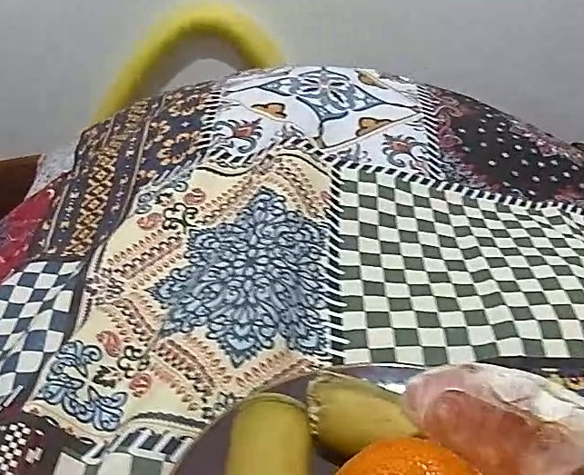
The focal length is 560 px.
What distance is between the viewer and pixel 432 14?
49.37 inches

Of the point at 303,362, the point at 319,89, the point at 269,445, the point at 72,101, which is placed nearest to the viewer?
the point at 269,445

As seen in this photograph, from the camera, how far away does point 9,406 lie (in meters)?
0.248

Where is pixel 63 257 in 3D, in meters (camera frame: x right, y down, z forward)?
(-0.171, 0.007, 0.394)

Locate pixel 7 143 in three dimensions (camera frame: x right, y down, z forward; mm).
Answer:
(-747, -279, 1321)

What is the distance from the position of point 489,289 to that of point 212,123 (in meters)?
0.267

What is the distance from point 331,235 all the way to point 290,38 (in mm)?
1013

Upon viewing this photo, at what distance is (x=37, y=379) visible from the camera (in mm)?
264

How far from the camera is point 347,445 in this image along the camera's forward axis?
0.726 ft

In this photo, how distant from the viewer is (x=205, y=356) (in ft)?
0.899

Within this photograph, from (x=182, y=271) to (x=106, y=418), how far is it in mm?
120

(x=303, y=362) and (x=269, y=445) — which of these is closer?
(x=269, y=445)

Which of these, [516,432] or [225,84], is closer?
[516,432]

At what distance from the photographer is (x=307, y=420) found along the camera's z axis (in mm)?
229

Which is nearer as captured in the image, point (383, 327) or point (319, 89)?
point (383, 327)

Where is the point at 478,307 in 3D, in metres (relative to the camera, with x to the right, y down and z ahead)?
(0.114, 0.042, 0.329)

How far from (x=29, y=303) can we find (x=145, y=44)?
3.321ft

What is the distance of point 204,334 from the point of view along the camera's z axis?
0.288 metres

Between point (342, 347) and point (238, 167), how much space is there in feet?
0.599

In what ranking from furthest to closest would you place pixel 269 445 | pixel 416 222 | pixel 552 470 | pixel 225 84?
pixel 225 84 → pixel 416 222 → pixel 269 445 → pixel 552 470

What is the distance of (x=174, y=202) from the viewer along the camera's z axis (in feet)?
1.288

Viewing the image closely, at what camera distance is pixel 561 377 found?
0.919 feet

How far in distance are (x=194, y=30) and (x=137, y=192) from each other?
2.978ft
